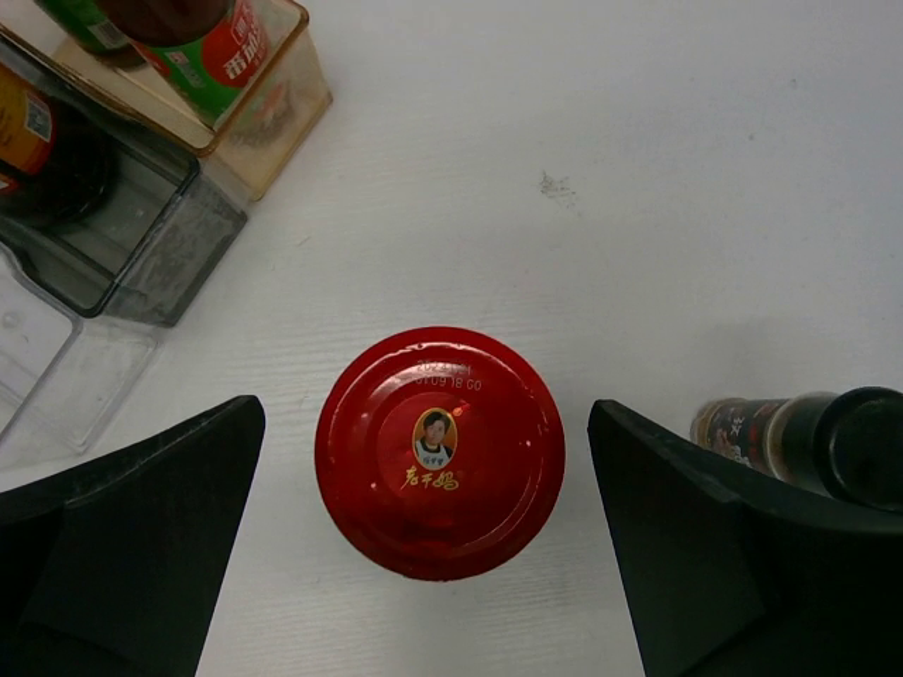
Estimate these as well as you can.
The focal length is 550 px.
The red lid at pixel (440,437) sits 1.3 cm from the gripper's fingertips.
